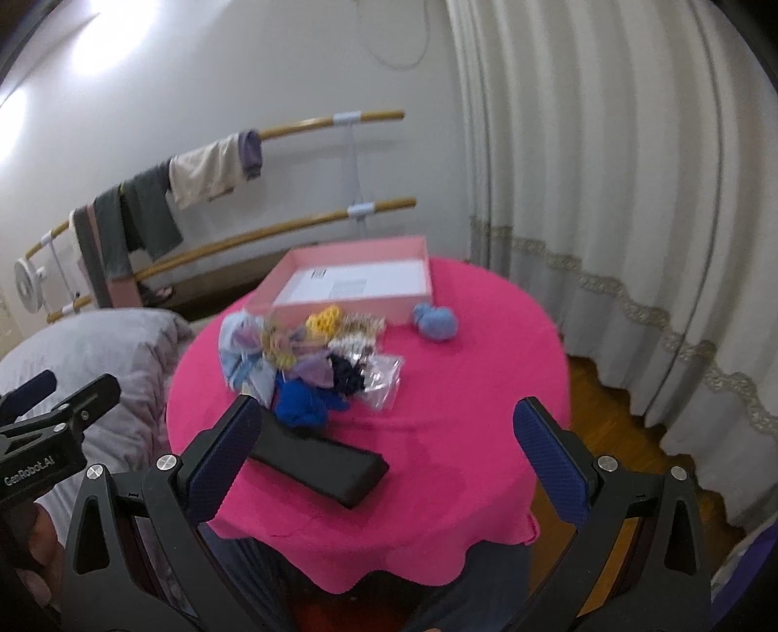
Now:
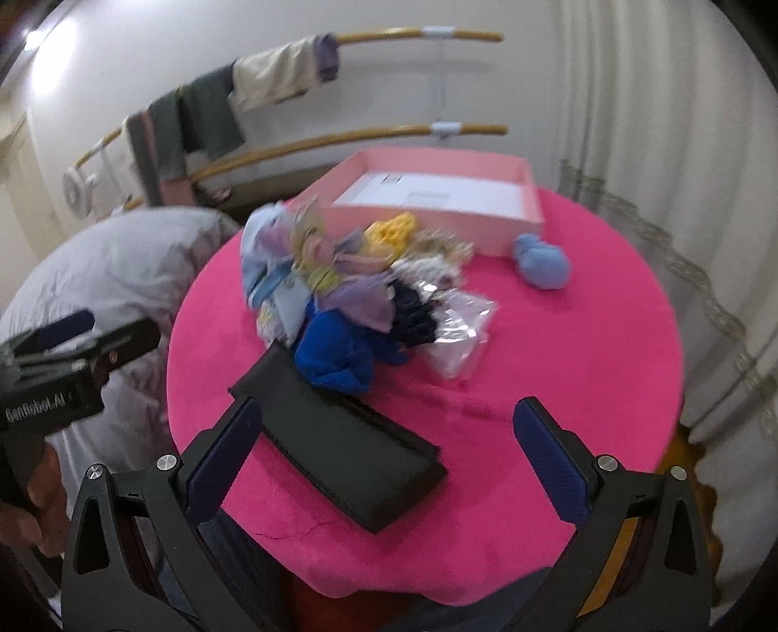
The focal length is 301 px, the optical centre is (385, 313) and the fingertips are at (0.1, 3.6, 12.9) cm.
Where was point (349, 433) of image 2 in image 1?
[320, 450]
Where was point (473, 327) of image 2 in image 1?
[389, 376]
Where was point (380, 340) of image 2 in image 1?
[328, 394]
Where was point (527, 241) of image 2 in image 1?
[422, 309]
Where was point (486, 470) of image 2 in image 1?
[415, 461]
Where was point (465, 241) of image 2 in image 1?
[378, 317]
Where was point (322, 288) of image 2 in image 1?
[286, 366]
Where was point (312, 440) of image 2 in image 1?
[298, 459]
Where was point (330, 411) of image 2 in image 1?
[306, 442]
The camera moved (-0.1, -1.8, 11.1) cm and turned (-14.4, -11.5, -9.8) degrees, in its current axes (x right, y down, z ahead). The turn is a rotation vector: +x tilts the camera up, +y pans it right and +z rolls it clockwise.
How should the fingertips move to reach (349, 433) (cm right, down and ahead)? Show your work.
In image 1: (320, 450)
Lens distortion: too large to triangulate
Depth ≈ 15.1 cm
Right of the camera ≈ -1.9 cm
Down from the camera ≈ 6.4 cm
Offset = (right, down, depth) − fingertips = (-1.9, 6.4, 15.1) − (0.1, 3.6, 12.9) = (-2.0, 2.8, 2.2) cm
Between the fingers? no
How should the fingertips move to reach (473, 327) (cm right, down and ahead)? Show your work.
In image 1: (389, 376)
Lens distortion: too large to triangulate
Depth ≈ 21.2 cm
Right of the camera ≈ 6.4 cm
Down from the camera ≈ 1.0 cm
Offset = (right, down, depth) − fingertips = (6.4, 1.0, 21.2) − (0.1, 3.6, 12.9) = (6.3, -2.6, 8.3) cm
Between the fingers? no
